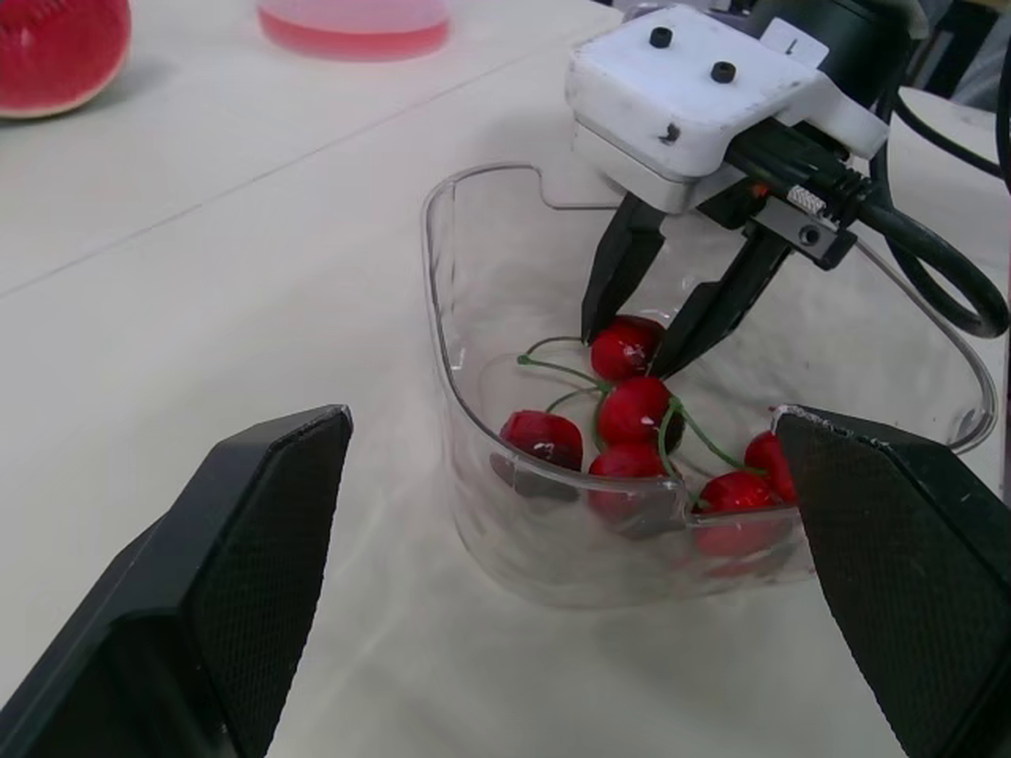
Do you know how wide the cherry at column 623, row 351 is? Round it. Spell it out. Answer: Two centimetres
